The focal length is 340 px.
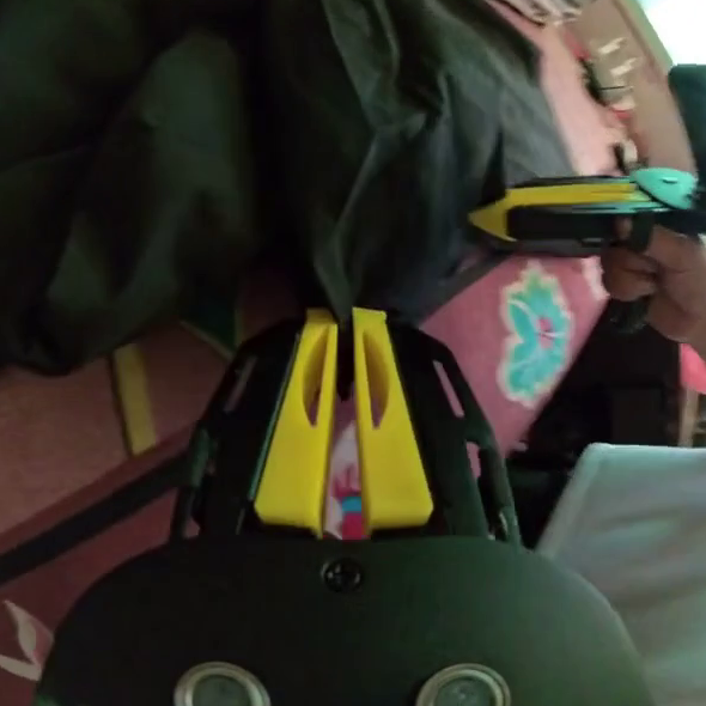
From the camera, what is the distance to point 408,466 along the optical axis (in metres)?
0.074

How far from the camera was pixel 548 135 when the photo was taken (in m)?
0.338

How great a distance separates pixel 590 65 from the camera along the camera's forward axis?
1.975 feet

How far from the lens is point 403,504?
68 millimetres

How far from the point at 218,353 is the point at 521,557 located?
14.3 centimetres

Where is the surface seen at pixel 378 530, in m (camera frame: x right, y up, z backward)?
(0.005, -0.037, -0.066)

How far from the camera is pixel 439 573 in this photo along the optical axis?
1.95 inches

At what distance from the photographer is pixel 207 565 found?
0.050 metres

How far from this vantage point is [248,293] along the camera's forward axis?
0.518ft

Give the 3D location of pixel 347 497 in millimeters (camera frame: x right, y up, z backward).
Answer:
(-3, -83, -186)

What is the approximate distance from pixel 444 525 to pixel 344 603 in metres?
0.027

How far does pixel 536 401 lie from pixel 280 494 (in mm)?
284

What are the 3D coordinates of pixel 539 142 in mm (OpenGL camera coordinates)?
(228, 247, -318)

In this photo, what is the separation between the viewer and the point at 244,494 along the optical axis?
0.068 m

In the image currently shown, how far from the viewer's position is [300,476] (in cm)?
7.2

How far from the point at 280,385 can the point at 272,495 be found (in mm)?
32
